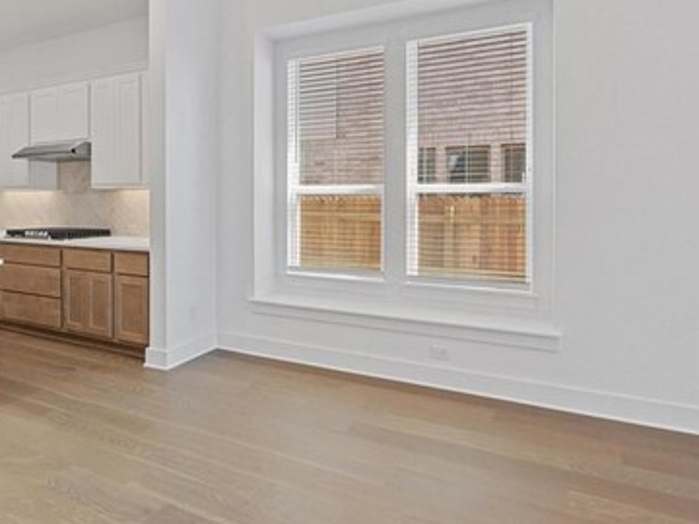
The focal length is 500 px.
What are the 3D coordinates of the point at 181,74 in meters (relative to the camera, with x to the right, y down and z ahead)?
(-1.23, -1.37, 3.37)

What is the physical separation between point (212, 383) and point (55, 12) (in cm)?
365

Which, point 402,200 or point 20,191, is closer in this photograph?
point 402,200

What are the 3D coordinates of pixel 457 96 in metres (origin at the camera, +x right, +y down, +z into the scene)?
(0.72, -1.15, 3.37)

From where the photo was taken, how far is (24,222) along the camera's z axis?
5.17 metres

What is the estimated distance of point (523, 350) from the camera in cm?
319

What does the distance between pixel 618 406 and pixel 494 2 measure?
2.52 meters

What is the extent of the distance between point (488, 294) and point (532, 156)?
0.93 meters

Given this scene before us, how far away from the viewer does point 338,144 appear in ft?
12.3

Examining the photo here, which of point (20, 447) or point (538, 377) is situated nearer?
point (20, 447)

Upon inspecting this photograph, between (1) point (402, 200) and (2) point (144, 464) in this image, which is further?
(1) point (402, 200)

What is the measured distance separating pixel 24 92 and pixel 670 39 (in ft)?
17.4

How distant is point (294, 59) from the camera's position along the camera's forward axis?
12.3 feet

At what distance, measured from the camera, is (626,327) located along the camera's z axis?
2.95 metres

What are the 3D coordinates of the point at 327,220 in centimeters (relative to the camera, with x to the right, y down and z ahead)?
(-20, -35, 390)

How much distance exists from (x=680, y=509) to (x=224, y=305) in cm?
297

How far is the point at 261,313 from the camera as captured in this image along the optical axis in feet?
12.7

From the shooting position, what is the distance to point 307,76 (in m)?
3.79

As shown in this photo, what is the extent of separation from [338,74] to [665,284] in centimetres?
247

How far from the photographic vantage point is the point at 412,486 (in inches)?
89.8

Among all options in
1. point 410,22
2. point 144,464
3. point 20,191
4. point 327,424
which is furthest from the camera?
point 20,191

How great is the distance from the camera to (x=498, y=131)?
329cm

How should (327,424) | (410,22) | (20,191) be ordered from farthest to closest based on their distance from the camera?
(20,191)
(410,22)
(327,424)
